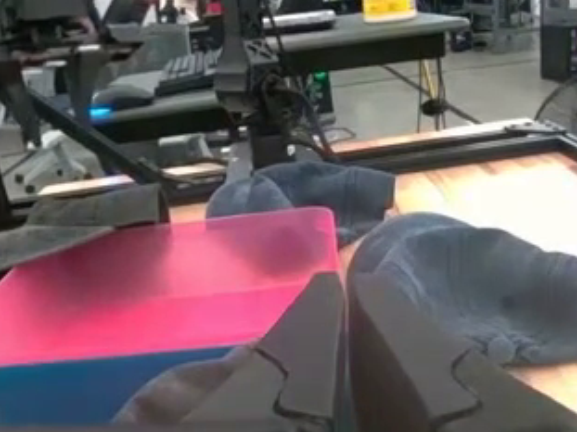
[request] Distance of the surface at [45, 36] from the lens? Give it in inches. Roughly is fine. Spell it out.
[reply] twenty inches
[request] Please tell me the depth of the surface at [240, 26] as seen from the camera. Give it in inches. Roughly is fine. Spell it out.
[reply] twenty-seven inches
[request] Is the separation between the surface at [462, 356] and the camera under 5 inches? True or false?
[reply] true
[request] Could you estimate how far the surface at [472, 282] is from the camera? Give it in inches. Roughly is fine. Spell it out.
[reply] seventeen inches
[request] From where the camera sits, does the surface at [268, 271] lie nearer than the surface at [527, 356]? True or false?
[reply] false
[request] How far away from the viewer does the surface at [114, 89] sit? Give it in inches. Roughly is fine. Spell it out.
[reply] forty-four inches
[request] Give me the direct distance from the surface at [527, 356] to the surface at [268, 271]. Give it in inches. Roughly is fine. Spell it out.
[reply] nine inches
